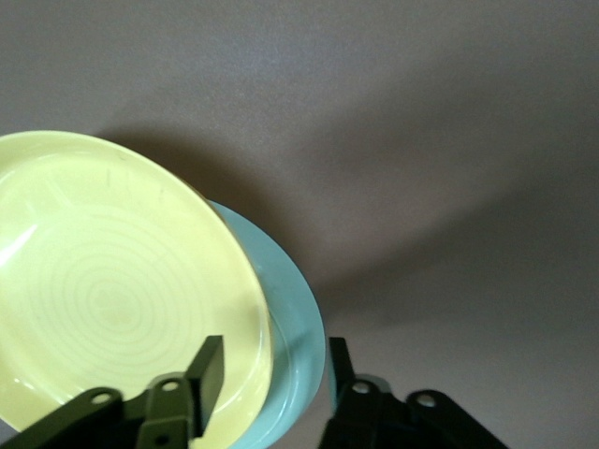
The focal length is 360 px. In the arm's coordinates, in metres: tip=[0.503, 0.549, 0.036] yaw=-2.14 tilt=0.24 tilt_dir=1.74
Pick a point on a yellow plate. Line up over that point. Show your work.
Yellow plate: pixel (124, 268)
Going straight down, the gripper lands at: (289, 327)
Offset right in the picture: about -0.089 m
Offset up in the picture: about 0.029 m
Picture right, in the arm's axes = (cos(yaw), sin(yaw)) = (cos(-2.14), sin(-2.14)) = (-0.539, -0.842)
Picture up, in the arm's axes = (-sin(yaw), cos(yaw)) = (0.842, -0.539)
Move = offset right * picture right + offset up * picture up = -0.089 * (-0.539, -0.842) + 0.029 * (0.842, -0.539) = (0.072, 0.059) m
New position = tip + move = (0.503, 0.549) + (0.072, 0.059) = (0.575, 0.608) m
Distance to move = sqrt(0.072^2 + 0.059^2) = 0.093 m
Lined up before the move (within 0.02 m)? 0.093 >= 0.02, so no
